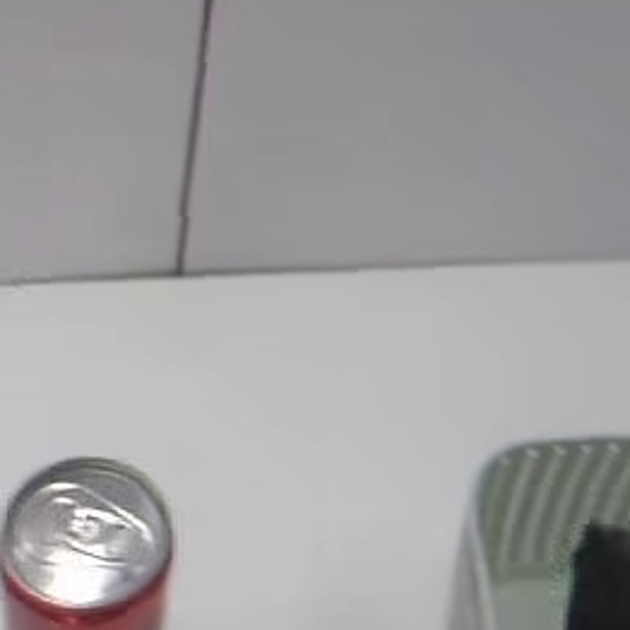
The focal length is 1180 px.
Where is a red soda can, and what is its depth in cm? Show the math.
Location: (87, 616)
Edges: (6, 620), (162, 620)
Size in pixels = 162 - 6 = 156 px
Actual size ≈ 5.0 cm
Distance from the camera = focal length · actual size / size in pixels = 1180 · 5.0 / 156 = 37.8 cm
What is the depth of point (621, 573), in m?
0.105
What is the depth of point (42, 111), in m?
0.591
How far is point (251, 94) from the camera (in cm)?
60.2
